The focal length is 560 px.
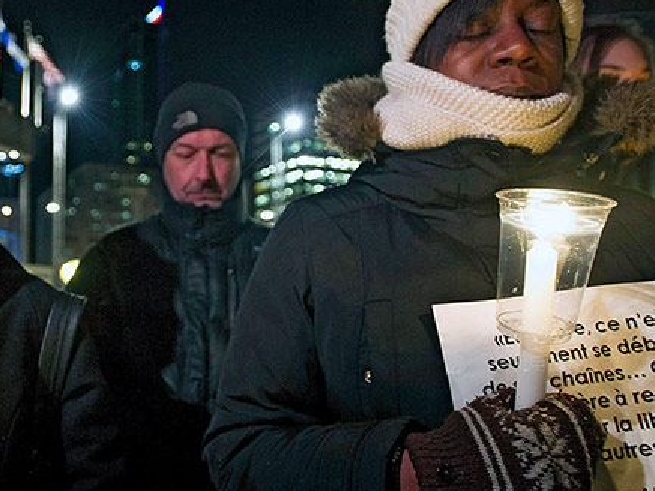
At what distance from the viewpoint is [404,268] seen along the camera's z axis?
1.59m

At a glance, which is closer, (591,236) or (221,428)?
(591,236)

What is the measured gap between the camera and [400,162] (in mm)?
1745

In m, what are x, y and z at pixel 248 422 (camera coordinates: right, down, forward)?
(-0.21, 0.48, 1.49)

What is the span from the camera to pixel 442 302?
1.54 metres

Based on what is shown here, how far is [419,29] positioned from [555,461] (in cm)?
138

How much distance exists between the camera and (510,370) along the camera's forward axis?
1.37 meters

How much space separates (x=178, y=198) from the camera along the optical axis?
3.55 metres

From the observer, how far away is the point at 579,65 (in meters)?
3.62

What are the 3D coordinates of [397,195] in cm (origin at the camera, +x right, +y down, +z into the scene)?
(21, -15, 171)

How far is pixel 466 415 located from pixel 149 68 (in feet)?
245

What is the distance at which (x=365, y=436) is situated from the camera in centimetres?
133

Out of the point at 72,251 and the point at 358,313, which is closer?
the point at 358,313

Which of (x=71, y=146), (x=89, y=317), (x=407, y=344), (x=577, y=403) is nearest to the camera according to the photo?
(x=577, y=403)

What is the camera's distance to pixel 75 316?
190 centimetres

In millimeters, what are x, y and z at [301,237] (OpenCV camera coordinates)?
(-81, -23, 1659)

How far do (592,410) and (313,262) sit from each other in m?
0.78

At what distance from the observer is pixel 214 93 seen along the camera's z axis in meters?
3.78

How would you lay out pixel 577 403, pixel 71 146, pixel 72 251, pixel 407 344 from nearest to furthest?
pixel 577 403, pixel 407 344, pixel 72 251, pixel 71 146

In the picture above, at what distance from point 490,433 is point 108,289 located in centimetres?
267

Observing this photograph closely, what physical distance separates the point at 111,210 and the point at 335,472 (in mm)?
71678

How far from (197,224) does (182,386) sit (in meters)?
1.01
